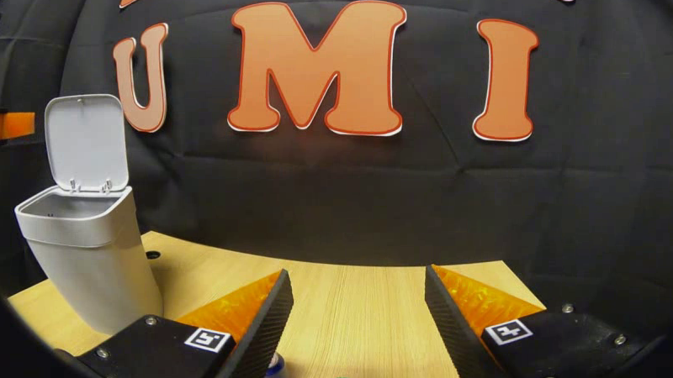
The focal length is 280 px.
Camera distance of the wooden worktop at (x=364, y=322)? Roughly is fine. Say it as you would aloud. forty-six centimetres
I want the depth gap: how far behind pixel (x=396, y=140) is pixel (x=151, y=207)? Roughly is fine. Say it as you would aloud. seventeen centimetres
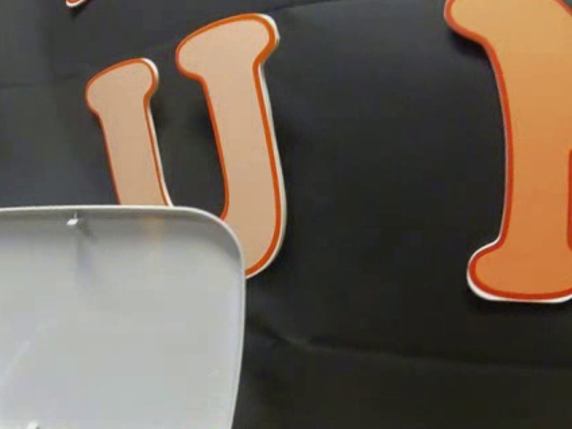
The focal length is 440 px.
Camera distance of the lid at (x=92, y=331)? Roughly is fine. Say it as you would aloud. twenty-three centimetres
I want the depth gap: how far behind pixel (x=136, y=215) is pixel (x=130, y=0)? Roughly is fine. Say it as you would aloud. twenty-seven centimetres
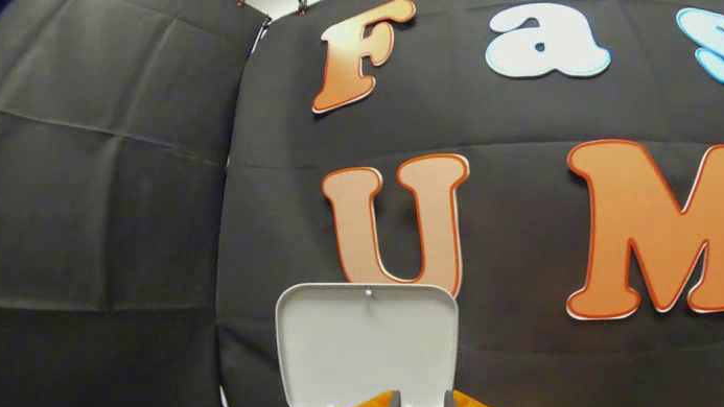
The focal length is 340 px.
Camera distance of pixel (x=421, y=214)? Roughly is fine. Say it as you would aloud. fifty-eight centimetres
